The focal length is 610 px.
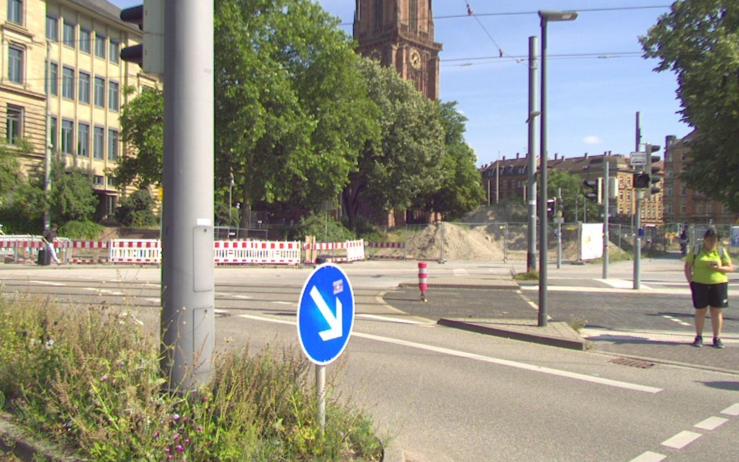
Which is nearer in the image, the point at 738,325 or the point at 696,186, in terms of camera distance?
the point at 738,325

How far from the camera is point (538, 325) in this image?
949 centimetres

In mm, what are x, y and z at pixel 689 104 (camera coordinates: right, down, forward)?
(20238, -7824, 40767)

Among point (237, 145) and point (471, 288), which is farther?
point (237, 145)

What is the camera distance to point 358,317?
35.5ft

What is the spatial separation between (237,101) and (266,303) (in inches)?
1059

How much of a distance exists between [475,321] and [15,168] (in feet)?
115

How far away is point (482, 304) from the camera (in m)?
13.3

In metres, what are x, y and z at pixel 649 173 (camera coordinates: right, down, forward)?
(7.18, -1.45, 16.49)

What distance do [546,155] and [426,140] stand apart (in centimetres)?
4488

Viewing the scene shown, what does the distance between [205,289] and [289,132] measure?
23445 mm

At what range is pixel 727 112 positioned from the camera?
39.4 meters

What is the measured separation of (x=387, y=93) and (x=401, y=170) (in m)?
9.22

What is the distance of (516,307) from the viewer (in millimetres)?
12844

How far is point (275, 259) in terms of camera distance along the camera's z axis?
30.8 m

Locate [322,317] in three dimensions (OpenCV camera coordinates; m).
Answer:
(-0.84, 1.47, 10.84)

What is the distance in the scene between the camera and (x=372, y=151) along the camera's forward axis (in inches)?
2025

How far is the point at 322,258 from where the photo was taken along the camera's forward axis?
3656mm

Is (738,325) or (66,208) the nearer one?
(738,325)

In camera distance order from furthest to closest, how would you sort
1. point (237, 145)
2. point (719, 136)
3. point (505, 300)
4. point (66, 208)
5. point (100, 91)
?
point (100, 91)
point (719, 136)
point (237, 145)
point (66, 208)
point (505, 300)

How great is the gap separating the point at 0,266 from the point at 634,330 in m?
24.9

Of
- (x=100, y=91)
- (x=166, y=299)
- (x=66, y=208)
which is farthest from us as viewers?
(x=100, y=91)

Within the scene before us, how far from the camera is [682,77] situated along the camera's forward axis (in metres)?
44.9
